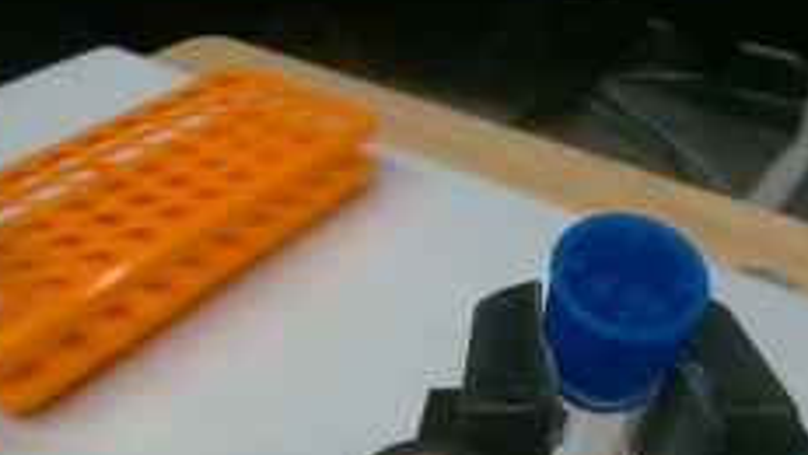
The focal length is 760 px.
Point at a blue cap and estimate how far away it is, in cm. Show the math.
Pixel: (631, 288)
Opposite edges: (609, 403), (640, 217)
Size in pixels = √((640 − 609)² + (403 − 217)²) = 189 px
Physical size ≈ 2.1 cm
Distance = focal length × physical size / size in pixels = 760 × 2.1 / 189 = 8.4 cm
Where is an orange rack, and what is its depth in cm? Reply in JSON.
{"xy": [117, 222], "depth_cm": 36.1}
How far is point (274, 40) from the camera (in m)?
1.622
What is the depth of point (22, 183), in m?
0.378
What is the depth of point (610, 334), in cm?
7.9
